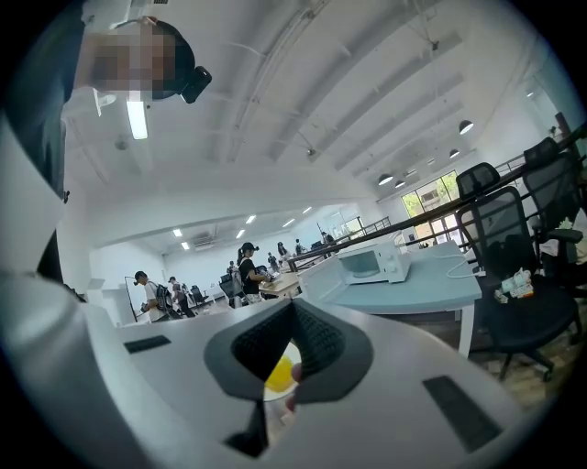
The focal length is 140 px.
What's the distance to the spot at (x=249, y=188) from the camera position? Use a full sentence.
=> The range from the camera to the spot at (x=249, y=188) is 2.94 m.
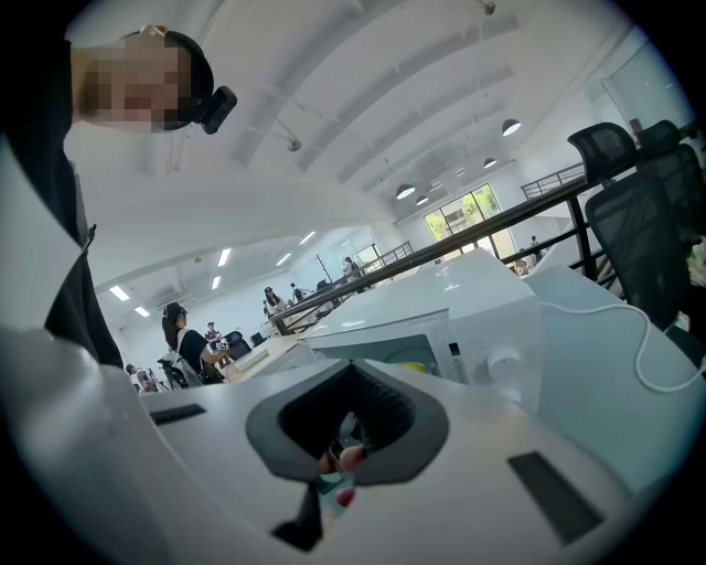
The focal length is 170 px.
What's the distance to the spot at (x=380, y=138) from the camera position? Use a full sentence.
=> The range from the camera to the spot at (x=380, y=138) is 3.38 m.
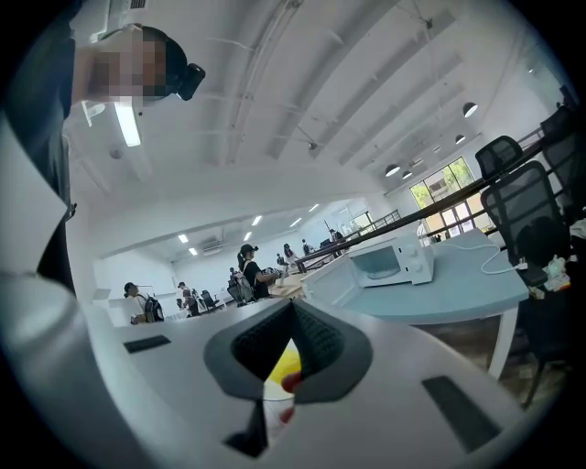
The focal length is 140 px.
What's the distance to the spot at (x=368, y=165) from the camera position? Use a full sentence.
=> The range from the camera to the spot at (x=368, y=165) is 4.96 m.
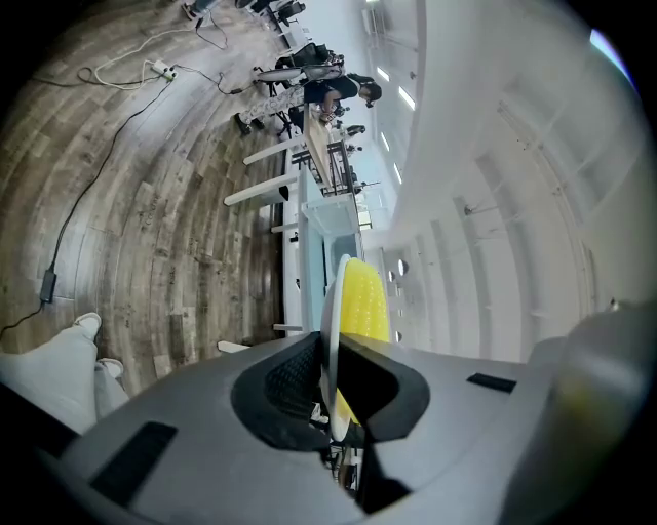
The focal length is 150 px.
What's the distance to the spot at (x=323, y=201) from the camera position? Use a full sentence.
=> The range from the camera to the spot at (x=323, y=201) is 0.66 m.
